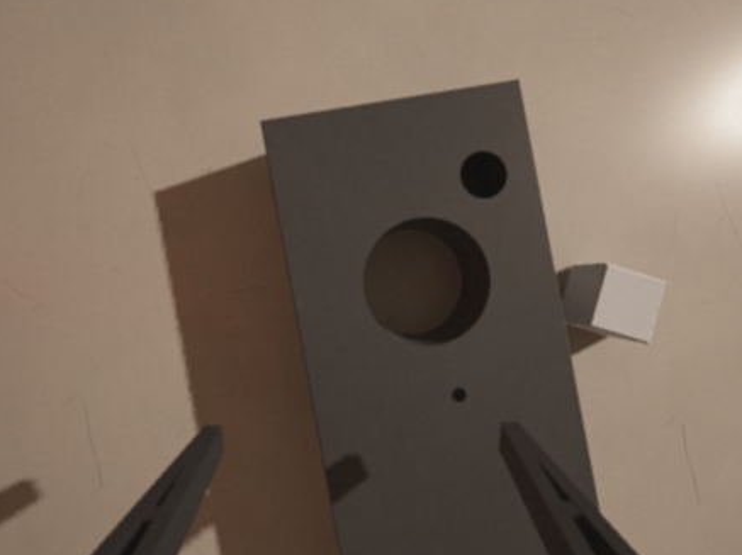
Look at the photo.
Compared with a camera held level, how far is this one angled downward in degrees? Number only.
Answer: 85
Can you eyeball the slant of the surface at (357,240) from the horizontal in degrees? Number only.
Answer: 0
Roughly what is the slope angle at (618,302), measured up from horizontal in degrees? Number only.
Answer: 0
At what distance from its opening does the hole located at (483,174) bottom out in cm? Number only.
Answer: 2
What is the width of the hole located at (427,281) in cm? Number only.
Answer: 4
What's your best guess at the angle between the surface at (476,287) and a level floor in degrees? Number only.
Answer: 90
